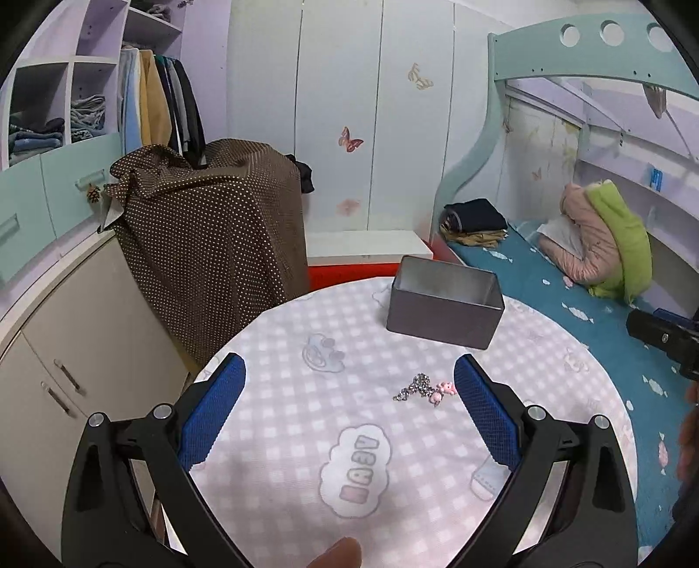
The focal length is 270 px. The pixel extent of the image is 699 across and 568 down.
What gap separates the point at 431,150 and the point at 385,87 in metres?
0.42

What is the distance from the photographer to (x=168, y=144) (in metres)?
0.76

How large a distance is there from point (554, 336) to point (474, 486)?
11.01 inches

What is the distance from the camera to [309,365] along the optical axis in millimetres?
298

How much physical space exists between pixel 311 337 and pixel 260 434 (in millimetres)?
145

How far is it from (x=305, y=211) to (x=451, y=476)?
135.8 cm

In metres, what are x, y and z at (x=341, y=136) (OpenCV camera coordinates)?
(-0.041, -0.716, 1.194)

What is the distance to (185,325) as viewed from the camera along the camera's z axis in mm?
785

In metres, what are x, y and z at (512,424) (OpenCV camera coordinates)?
(0.049, 0.043, 0.062)

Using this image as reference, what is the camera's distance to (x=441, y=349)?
0.32 m

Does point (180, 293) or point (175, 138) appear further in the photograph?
point (175, 138)

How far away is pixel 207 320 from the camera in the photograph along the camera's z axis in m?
0.75

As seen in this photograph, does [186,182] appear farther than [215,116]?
No

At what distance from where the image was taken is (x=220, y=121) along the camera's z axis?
1.01m

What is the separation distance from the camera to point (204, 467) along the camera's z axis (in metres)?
0.17

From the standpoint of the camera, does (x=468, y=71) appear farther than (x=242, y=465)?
Yes

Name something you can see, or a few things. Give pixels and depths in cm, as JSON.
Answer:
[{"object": "pink charm", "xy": [422, 389], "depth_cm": 26.6}, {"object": "round table", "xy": [280, 332], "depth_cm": 34.1}]

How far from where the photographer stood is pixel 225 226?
0.60 metres
